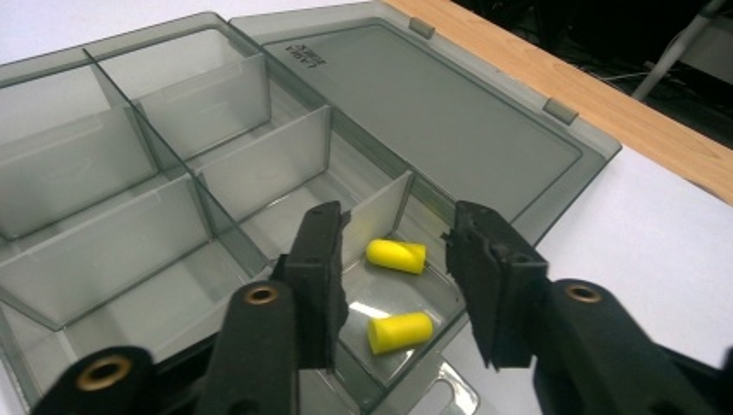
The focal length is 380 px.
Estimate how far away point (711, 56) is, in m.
1.172
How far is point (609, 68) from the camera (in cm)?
160.8
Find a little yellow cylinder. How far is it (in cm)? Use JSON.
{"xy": [398, 332], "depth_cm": 13.2}
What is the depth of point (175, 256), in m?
0.152
